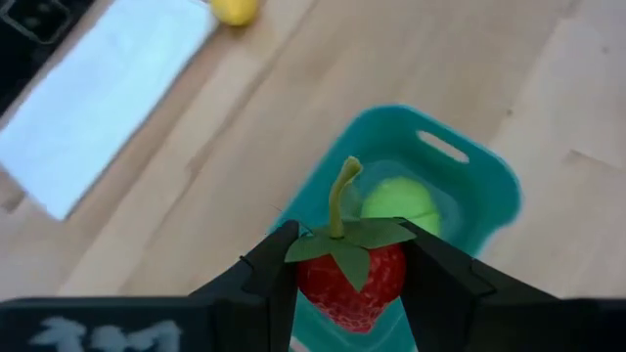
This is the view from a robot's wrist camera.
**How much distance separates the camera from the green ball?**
About 7.9 in

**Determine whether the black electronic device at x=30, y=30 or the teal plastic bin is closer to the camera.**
The teal plastic bin

